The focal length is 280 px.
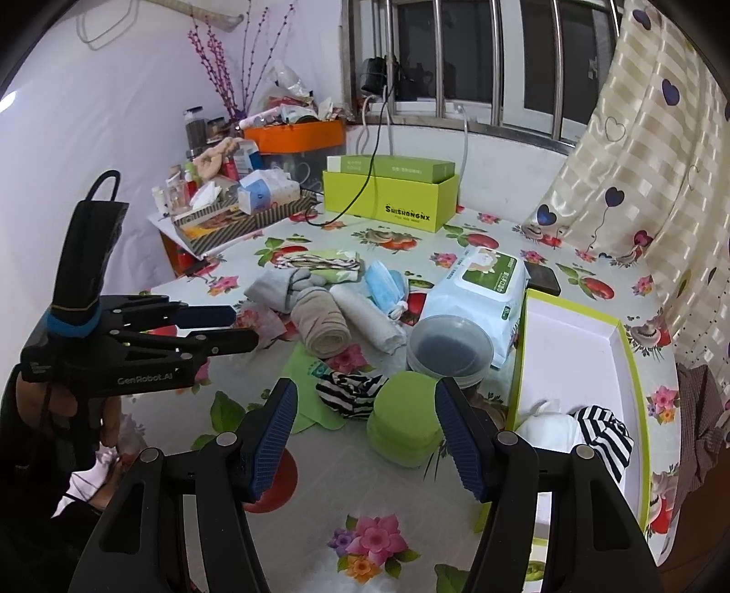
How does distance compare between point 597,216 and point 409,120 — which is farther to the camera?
point 409,120

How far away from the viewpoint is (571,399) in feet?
0.712

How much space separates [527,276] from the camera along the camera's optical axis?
325 mm

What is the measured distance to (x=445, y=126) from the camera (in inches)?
21.29

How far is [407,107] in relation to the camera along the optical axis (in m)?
0.584

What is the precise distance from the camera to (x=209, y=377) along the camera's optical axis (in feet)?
0.855

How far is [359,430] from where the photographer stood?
218mm

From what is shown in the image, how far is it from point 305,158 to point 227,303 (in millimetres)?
516

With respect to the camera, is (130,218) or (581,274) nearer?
(581,274)

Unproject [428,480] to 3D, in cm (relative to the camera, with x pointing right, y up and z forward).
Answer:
(4.8, -12.9, 18.1)

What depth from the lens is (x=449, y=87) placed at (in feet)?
1.668

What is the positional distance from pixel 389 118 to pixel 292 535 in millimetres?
819

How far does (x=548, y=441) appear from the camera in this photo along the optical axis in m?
0.148

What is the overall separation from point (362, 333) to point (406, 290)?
7.9 centimetres

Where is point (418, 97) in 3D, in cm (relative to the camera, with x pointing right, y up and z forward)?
(14.3, 56.5, 58.1)

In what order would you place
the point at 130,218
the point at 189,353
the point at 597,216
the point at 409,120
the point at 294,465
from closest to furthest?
1. the point at 189,353
2. the point at 294,465
3. the point at 597,216
4. the point at 409,120
5. the point at 130,218

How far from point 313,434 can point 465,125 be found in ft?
2.149
